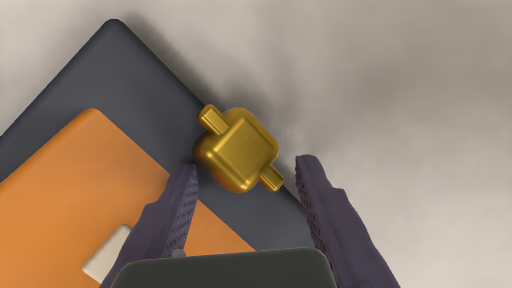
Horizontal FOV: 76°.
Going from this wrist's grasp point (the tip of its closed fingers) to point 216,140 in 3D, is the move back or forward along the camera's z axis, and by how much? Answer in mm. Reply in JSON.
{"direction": "back", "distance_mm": 19}

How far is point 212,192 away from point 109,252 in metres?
0.057

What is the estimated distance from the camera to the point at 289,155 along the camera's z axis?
0.192 m

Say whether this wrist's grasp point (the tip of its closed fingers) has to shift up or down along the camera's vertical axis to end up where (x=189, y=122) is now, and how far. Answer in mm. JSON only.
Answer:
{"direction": "up", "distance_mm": 26}

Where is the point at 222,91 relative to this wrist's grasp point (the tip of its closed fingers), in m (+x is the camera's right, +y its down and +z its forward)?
(-0.013, -0.044, 0.010)

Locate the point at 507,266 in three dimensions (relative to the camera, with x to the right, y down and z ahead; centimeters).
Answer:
(17.6, 8.6, 22.8)

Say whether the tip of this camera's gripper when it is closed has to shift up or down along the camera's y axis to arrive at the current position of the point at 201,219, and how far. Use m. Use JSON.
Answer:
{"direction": "down", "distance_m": 0.026}

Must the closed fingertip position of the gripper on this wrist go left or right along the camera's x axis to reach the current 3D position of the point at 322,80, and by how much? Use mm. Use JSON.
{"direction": "right", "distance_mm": 41}

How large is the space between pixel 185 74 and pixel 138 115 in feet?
0.110

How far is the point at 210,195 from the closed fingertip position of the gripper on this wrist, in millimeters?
25

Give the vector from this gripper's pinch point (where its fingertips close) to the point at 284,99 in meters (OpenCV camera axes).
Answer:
(0.021, -0.040, 0.012)

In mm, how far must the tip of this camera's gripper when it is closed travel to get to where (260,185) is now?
13

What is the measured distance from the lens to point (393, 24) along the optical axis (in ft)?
0.554

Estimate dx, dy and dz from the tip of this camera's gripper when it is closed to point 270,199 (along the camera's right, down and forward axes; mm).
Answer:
(13, 15, 11)

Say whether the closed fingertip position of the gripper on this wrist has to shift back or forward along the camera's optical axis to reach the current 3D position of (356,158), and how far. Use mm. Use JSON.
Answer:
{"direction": "forward", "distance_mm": 27}

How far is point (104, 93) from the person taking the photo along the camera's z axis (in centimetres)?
15.5

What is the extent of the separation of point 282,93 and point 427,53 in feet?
0.263

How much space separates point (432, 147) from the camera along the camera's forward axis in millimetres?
194

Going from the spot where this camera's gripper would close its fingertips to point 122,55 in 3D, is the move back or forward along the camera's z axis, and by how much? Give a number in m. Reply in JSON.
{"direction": "back", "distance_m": 0.018}

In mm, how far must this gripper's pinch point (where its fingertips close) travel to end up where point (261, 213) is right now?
28
